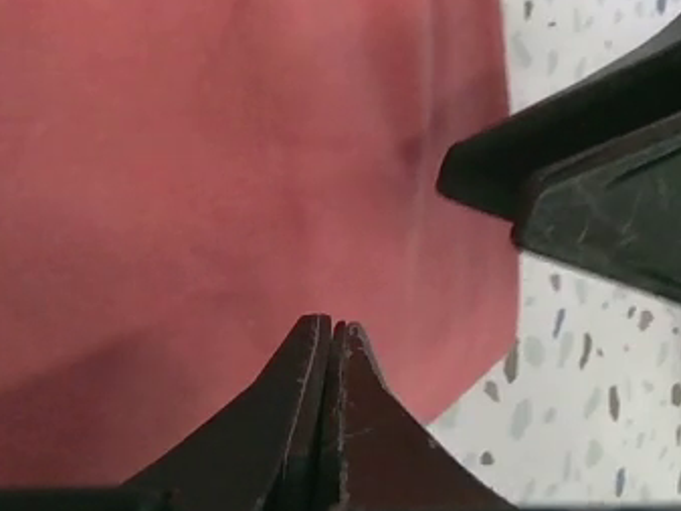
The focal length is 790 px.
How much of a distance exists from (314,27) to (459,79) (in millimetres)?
70

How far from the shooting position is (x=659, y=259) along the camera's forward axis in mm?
146

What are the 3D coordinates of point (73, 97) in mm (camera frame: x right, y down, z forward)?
(-53, -31, 156)

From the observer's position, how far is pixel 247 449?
87 mm

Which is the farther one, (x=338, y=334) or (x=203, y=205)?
(x=203, y=205)

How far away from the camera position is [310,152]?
194mm

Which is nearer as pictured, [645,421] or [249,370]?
[249,370]

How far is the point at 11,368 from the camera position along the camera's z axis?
0.148 m

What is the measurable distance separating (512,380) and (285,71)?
20.9 centimetres

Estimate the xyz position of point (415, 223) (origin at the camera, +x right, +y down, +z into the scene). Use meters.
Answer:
(0.022, -0.009, 0.226)

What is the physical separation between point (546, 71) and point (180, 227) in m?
0.248

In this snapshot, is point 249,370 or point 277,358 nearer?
point 277,358

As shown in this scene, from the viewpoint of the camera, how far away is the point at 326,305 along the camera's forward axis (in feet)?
0.668

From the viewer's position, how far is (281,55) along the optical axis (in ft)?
0.598

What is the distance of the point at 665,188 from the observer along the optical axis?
142 mm

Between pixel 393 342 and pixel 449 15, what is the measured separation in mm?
100

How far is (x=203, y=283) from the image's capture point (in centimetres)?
17.8

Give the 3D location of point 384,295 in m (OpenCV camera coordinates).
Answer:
(0.012, 0.011, 0.221)

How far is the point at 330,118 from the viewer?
19.5cm

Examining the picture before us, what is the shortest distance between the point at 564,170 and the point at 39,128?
9.9 centimetres

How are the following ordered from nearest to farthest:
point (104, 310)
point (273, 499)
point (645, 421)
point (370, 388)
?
point (273, 499) < point (370, 388) < point (104, 310) < point (645, 421)

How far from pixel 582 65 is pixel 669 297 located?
0.277m

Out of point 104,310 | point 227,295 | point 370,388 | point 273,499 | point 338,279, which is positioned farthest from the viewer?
point 338,279
